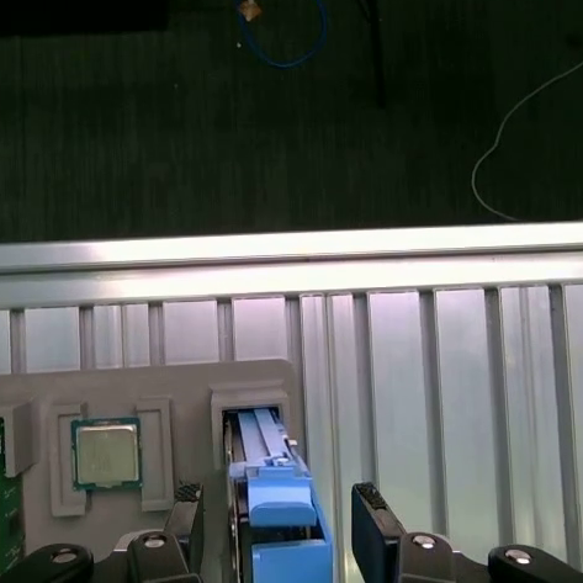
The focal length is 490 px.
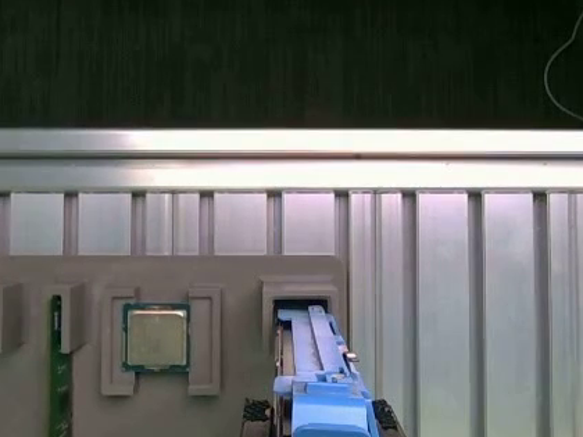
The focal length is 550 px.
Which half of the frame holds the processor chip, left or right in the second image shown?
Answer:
Left.
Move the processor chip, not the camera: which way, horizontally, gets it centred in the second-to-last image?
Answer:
Right.
